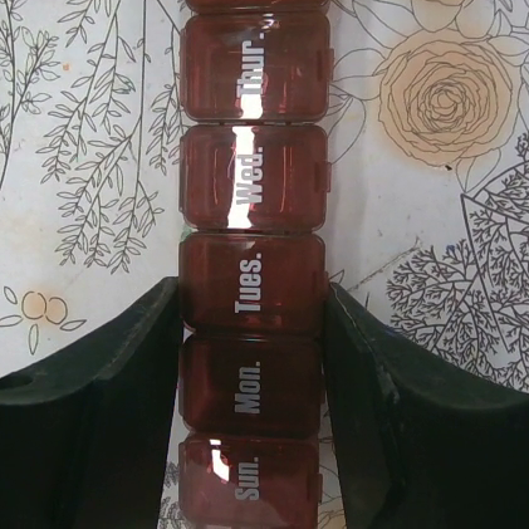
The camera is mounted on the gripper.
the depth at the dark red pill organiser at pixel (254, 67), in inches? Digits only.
5.0
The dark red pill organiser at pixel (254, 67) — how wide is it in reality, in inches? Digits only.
1.1
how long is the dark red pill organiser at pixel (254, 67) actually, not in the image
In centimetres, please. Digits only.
3.9
